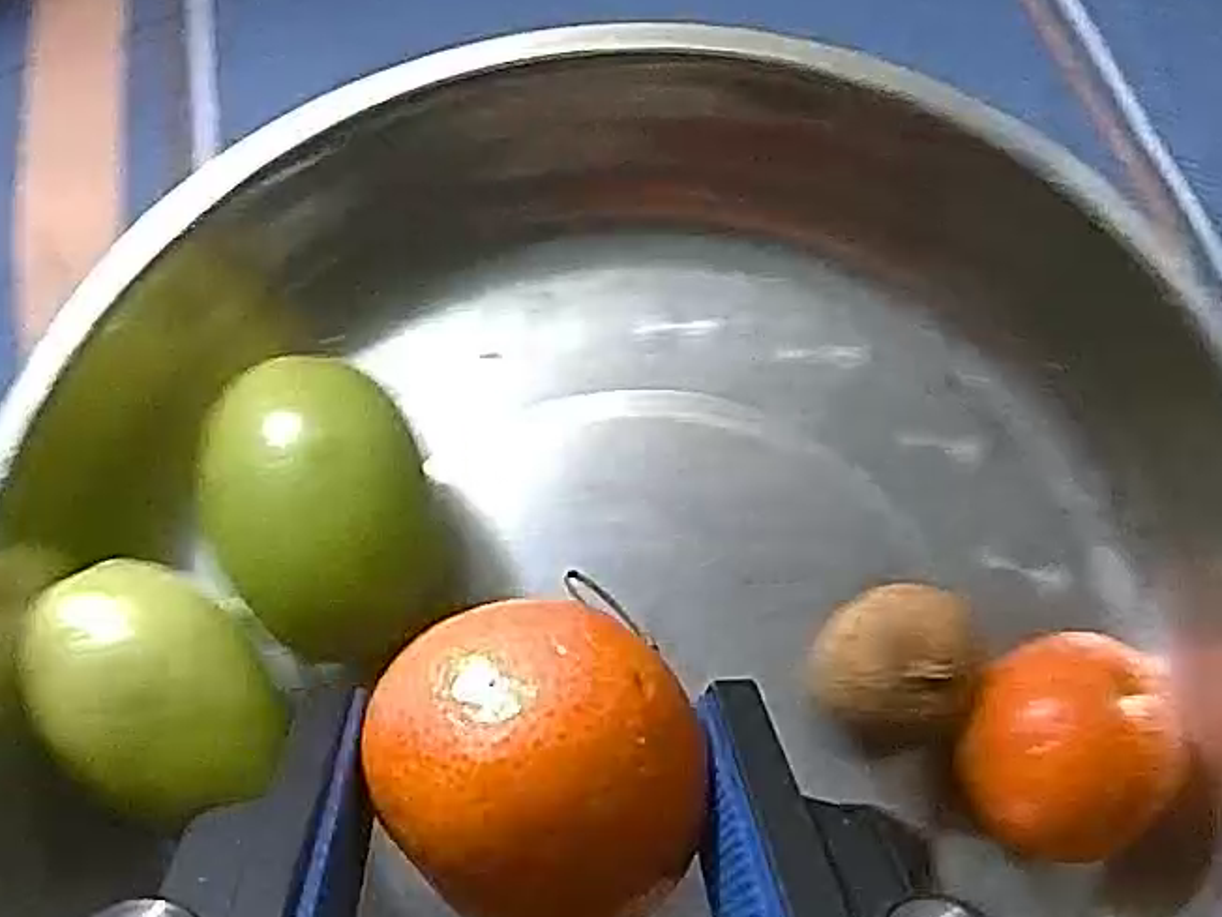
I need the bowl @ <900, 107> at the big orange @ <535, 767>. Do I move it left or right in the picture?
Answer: Left.
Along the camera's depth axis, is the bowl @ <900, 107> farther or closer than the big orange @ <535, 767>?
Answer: Farther.
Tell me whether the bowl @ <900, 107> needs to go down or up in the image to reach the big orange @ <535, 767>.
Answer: Down.
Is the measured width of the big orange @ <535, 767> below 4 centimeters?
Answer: Yes.
